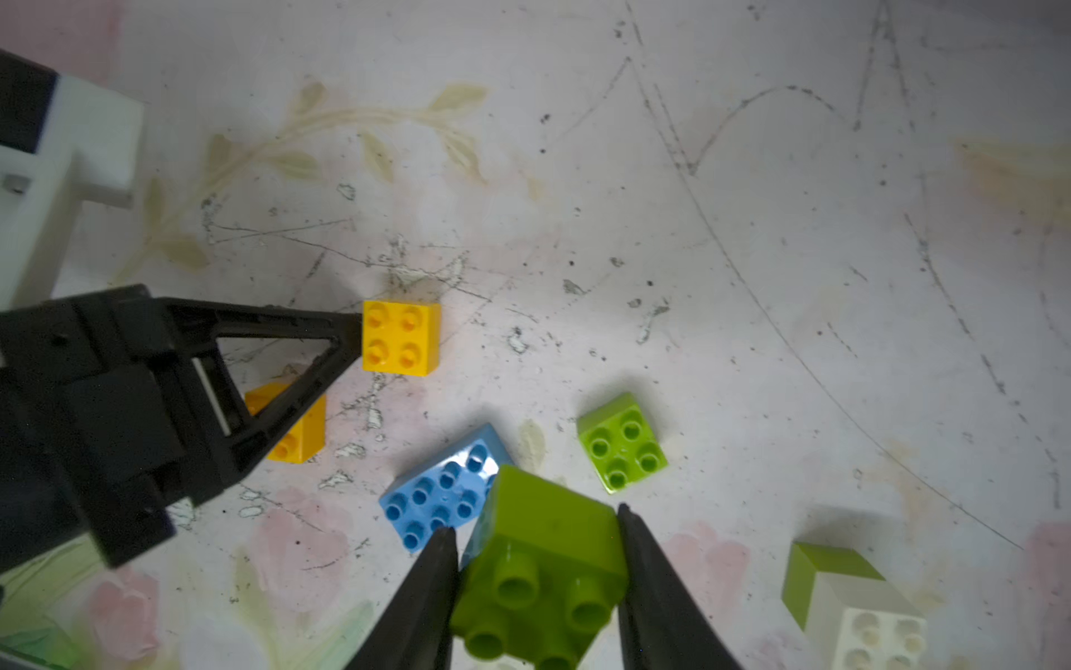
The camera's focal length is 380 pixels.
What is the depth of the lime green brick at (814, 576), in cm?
18.6
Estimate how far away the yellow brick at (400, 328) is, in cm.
16.3
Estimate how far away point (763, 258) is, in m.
0.177
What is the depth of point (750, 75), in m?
0.168
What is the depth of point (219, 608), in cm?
22.8
